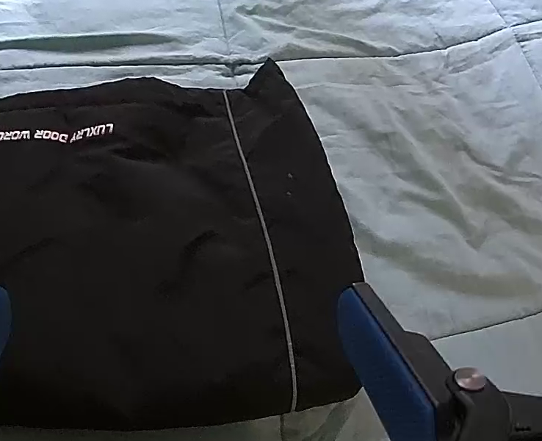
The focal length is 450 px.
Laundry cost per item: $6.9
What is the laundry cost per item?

The laundry cost is $6.9 per item.

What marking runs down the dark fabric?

A thin, light grey line runs down it near one end.

does the quilt at [399, 4] exceed 100 centimetres in distance from the camera
(Y/N)

N

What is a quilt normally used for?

It is normally used to cover a bed and keep people warm.

The quilt at [399, 4] to the spot at [228, 255], how far? No need to be exact.

46 centimetres

i need the depth for the spot at [37, 418]
No need to be exact.

29 centimetres

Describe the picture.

A black fabric item with white lettering and a thin grey stripe lies on a pale blue-green quilt, with blue gripper fingers at the edges of the view.

